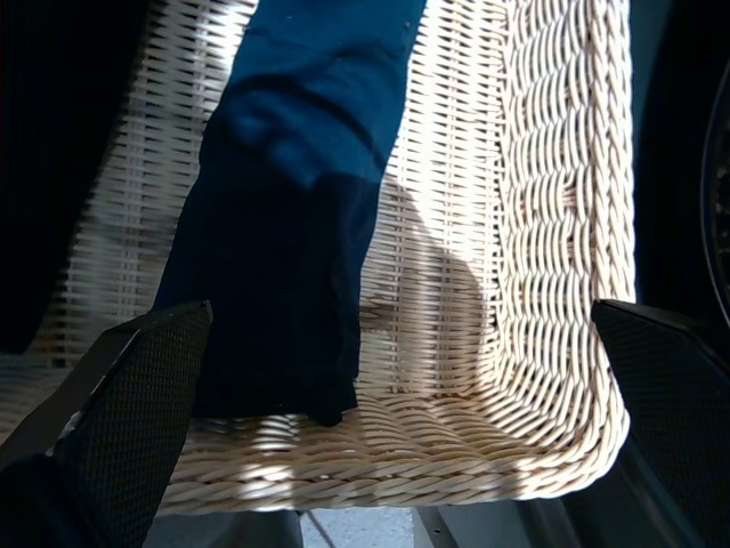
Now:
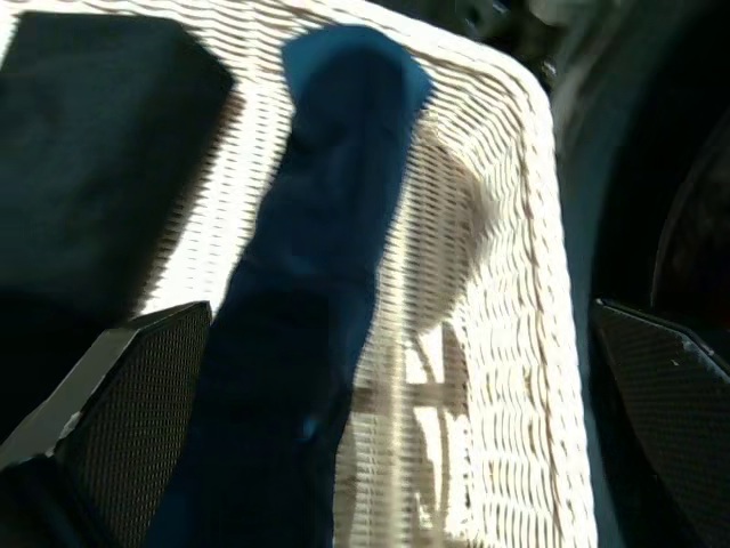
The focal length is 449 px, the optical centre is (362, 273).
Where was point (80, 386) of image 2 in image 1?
on the gripper
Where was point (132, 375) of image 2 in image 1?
on the gripper
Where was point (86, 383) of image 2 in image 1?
on the gripper
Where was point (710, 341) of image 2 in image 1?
on the gripper
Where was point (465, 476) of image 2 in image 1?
[503, 300]
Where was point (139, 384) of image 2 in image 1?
on the gripper
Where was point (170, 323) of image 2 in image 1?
on the gripper
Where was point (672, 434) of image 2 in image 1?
on the gripper
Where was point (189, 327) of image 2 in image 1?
on the gripper
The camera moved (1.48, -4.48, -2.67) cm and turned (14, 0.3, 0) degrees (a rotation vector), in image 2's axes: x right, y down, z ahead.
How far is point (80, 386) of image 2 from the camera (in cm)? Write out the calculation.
Match in image 1: it moves with the camera, so can't triangulate
Depth ≈ 6.6 cm
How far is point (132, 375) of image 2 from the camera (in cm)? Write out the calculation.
Match in image 1: it moves with the camera, so can't triangulate
Depth ≈ 7.4 cm
